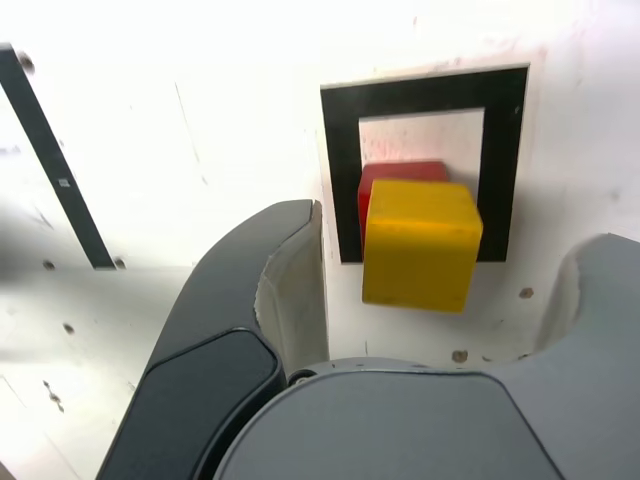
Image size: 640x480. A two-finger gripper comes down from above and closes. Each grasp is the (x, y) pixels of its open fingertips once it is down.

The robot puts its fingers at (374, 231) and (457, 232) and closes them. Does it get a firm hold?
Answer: No

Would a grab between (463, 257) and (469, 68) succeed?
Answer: No

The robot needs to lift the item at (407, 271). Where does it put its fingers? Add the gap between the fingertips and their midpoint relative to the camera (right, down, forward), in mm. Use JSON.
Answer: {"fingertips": [[345, 226], [487, 237]], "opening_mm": 62, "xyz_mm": [43, -4, 173]}

